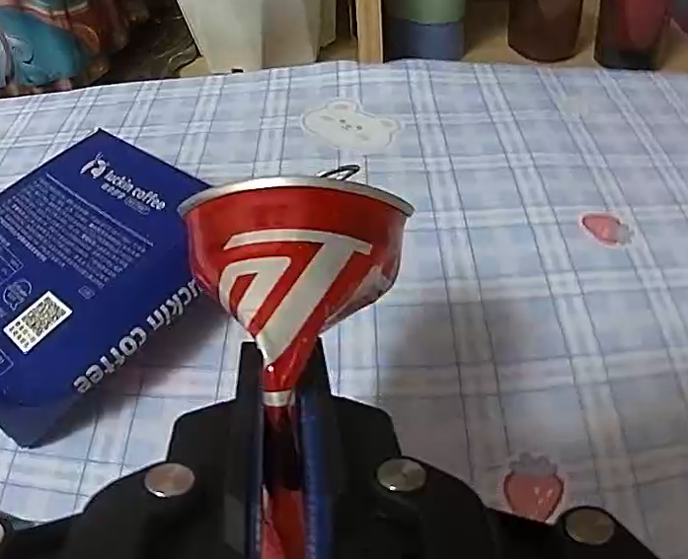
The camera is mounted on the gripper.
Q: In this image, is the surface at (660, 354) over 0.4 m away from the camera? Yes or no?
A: no
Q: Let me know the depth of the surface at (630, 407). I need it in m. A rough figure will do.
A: ~0.24 m
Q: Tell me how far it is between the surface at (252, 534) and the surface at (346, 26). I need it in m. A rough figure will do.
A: ~0.51 m
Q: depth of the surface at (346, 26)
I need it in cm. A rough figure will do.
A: ~51 cm
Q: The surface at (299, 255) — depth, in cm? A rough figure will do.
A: ~11 cm
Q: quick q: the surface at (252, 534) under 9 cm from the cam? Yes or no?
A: yes
